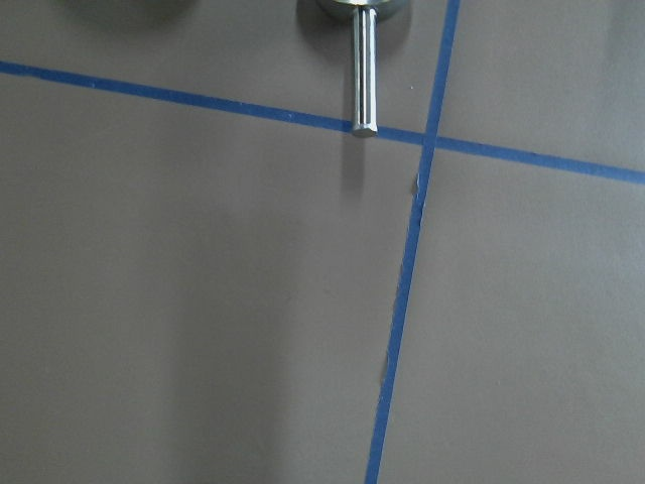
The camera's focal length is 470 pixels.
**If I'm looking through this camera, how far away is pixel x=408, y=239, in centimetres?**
Approximately 38.5 centimetres

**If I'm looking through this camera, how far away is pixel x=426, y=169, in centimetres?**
Approximately 38.7 centimetres

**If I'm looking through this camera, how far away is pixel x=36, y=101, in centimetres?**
Approximately 39.2 centimetres

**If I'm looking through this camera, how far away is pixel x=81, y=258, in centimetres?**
Approximately 38.7 centimetres

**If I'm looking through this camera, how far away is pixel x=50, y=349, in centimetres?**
Approximately 38.5 centimetres

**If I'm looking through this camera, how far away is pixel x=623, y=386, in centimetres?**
Approximately 37.9 centimetres

